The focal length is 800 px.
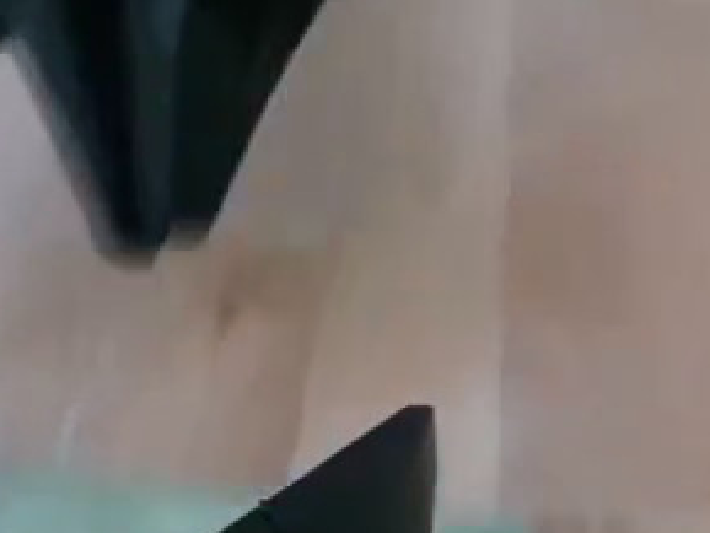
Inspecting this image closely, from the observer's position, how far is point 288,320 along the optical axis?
0.678 feet

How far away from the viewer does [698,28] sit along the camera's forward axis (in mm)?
215

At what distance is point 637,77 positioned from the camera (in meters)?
0.21

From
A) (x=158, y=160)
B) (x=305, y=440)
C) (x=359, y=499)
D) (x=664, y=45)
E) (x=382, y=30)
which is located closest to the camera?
(x=359, y=499)

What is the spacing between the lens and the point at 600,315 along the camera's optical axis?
176mm

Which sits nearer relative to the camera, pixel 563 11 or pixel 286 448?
pixel 286 448

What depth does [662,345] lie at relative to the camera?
16.6 centimetres

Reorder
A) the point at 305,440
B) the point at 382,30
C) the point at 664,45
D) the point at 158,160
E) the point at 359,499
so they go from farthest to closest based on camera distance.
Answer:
the point at 382,30
the point at 664,45
the point at 305,440
the point at 158,160
the point at 359,499

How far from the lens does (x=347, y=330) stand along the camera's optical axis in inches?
7.82

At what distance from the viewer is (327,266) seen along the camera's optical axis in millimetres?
212

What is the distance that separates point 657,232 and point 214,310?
11.4 cm

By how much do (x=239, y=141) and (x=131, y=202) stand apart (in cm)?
2.5

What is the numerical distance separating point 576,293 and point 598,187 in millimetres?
32

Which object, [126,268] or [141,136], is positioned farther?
[126,268]

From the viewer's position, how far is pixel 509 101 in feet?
0.73

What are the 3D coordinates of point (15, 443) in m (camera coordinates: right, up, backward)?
(-0.081, -0.044, -0.215)

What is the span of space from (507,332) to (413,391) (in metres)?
0.03

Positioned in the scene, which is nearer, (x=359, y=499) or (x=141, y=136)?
(x=359, y=499)

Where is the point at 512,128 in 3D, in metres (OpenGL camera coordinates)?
(0.043, 0.038, -0.217)

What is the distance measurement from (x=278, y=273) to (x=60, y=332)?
61mm

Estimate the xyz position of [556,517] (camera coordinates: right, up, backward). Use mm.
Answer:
(40, -51, -154)

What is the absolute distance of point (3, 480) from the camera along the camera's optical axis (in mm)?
210

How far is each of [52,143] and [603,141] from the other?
0.18 metres
